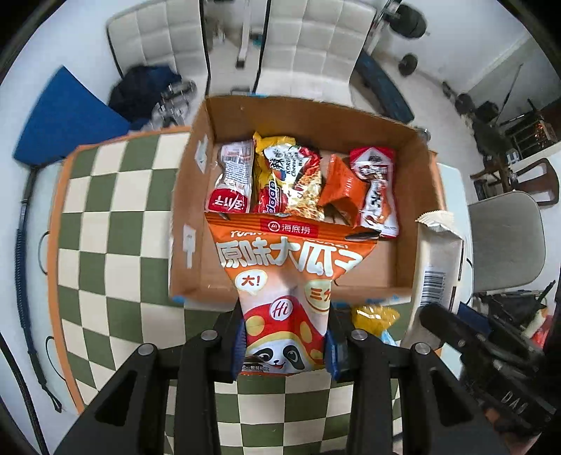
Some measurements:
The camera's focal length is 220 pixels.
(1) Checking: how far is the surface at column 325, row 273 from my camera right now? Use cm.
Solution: 8.1 centimetres.
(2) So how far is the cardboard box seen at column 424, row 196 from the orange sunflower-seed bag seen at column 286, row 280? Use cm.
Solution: 29.3 centimetres.
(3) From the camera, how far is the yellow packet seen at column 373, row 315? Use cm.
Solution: 26.5 centimetres.
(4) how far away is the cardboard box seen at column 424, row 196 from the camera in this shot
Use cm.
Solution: 27.2 centimetres.
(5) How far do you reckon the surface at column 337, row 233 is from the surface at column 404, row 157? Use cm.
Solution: 32.2 centimetres.
